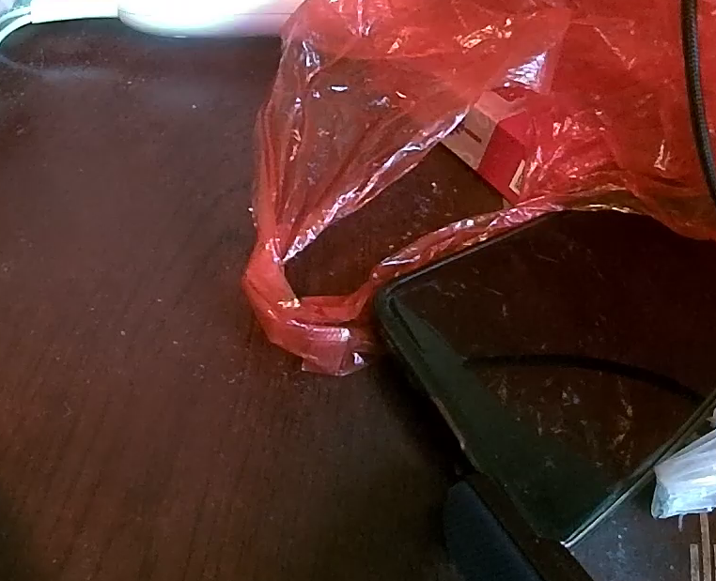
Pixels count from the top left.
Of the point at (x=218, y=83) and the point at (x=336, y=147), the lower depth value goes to the point at (x=336, y=147).
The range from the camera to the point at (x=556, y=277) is 12.0 cm.
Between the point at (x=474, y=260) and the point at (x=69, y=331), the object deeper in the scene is the point at (x=474, y=260).
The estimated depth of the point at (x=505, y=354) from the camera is 10.5 cm.
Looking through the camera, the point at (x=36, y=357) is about 8.9 cm away.
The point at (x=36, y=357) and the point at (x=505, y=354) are 8.5 cm apart.
